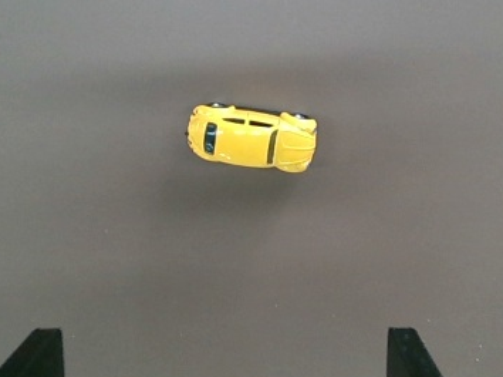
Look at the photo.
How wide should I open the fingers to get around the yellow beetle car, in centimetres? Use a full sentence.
The estimated width of the yellow beetle car is 4.7 centimeters.
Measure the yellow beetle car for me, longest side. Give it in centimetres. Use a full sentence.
At its longest, the yellow beetle car measures roughly 10.4 centimeters.
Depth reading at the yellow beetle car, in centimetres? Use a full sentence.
The scene depth at the yellow beetle car is 43.3 centimeters.
